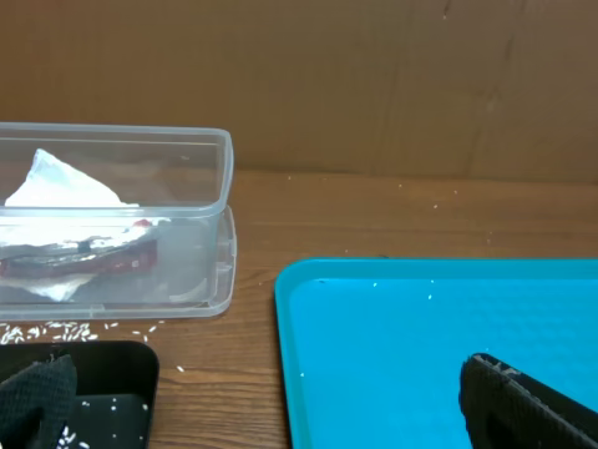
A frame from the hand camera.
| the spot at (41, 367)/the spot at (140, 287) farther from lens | The spot at (140, 287) |
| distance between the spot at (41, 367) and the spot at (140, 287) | 26 centimeters |
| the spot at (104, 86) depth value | 53 centimeters |
